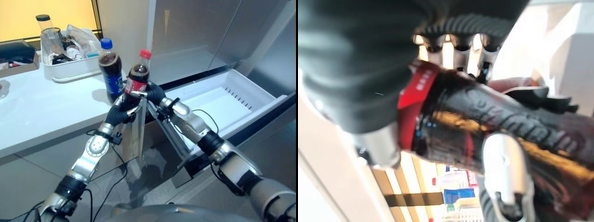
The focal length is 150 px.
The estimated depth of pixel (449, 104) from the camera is 10.1 centimetres.
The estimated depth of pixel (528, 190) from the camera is 7.6 centimetres.
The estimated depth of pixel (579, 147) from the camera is 9.6 centimetres.
